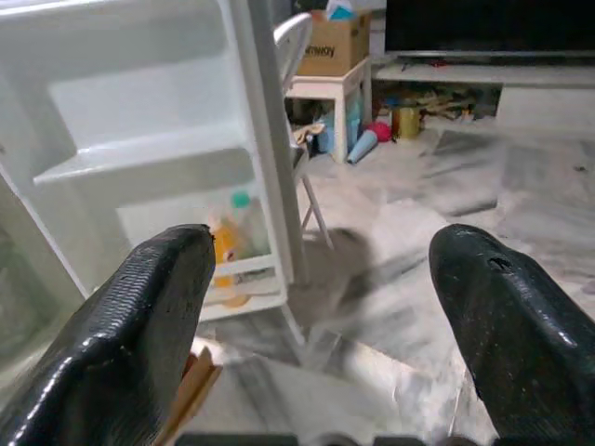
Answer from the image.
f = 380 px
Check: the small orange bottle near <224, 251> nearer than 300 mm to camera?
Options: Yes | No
No
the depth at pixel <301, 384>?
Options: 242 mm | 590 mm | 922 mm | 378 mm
922 mm
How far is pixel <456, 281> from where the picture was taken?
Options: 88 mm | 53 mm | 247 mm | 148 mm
88 mm
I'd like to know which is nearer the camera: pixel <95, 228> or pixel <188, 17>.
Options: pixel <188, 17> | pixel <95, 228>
pixel <188, 17>
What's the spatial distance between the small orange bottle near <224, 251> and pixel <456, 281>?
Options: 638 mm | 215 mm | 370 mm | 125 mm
638 mm
